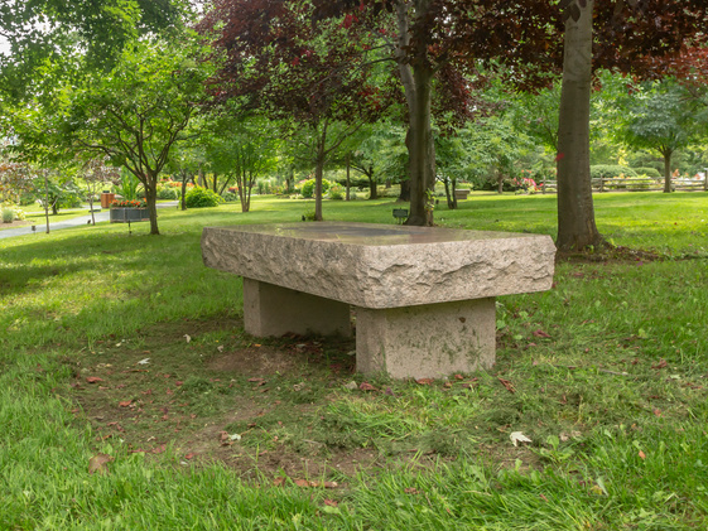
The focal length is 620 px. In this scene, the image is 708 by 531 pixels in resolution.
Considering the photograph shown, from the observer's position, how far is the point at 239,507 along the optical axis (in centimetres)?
231

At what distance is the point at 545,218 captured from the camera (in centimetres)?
1457

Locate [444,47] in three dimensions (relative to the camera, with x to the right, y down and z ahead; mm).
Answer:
(1244, -3100, 9033)

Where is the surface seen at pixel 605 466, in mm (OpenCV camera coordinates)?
(983, 799, 2637)

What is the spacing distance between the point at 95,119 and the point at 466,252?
11490 millimetres

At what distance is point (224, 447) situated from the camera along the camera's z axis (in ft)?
9.61

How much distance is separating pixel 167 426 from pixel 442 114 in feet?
33.7

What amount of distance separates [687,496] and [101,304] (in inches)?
217

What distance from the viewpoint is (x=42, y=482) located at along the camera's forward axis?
244 centimetres

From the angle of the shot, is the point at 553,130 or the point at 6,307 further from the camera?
the point at 553,130

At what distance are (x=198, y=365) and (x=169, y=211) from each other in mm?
26908

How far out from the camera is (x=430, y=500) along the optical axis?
7.88ft

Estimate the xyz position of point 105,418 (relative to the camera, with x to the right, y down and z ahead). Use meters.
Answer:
(-1.39, 0.85, 3.33)

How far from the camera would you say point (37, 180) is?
18357mm

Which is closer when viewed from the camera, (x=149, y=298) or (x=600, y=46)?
(x=149, y=298)

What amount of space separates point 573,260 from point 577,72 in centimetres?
225

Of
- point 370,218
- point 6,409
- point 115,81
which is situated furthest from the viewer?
point 370,218

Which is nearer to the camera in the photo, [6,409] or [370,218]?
[6,409]

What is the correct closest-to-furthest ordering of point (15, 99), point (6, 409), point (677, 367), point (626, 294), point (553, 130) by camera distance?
point (6, 409), point (677, 367), point (626, 294), point (15, 99), point (553, 130)

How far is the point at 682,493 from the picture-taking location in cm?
245

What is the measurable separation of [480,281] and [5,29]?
7.89 meters

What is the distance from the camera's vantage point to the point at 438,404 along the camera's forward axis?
3.32m

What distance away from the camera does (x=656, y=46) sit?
8159mm
